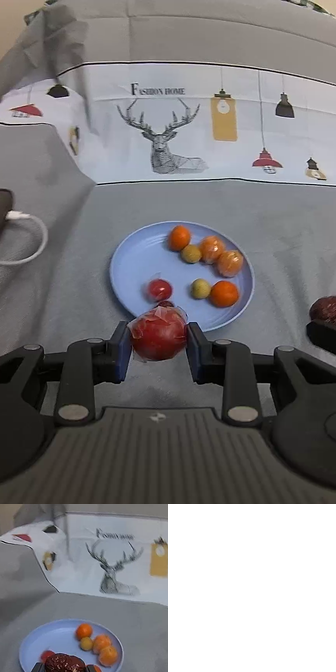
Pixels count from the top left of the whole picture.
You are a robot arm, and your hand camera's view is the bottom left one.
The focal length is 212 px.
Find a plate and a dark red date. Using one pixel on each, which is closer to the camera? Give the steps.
Plate: at (33, 645), depth ~ 43.1 cm
Dark red date: at (64, 667), depth ~ 13.9 cm
Depths: 13.9 < 43.1
Closer to the camera: dark red date
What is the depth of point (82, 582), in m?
0.67
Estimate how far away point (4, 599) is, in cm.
44.7
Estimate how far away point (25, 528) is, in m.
0.68
